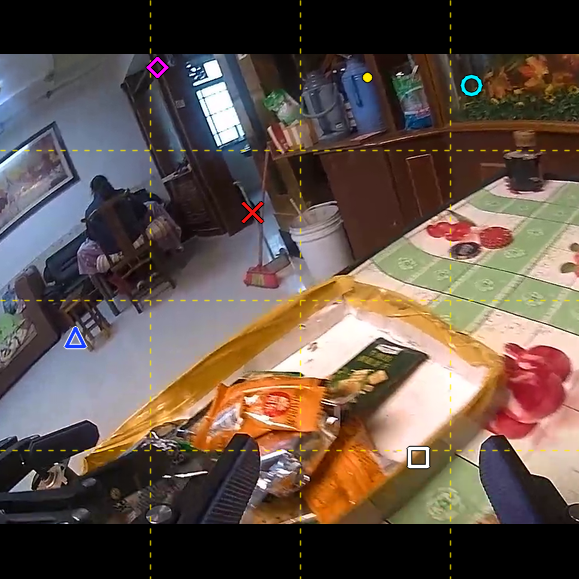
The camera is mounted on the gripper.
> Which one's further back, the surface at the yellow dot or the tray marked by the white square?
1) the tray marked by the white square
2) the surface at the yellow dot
2
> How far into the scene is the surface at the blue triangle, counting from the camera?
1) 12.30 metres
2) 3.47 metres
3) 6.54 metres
2
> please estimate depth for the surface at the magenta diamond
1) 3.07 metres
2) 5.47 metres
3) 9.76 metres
1
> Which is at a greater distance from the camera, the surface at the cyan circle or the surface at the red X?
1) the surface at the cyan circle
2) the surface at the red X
2
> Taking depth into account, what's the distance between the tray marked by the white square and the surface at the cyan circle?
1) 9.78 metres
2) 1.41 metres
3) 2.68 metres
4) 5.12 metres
2
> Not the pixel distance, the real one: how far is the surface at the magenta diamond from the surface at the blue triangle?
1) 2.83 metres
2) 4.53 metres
1
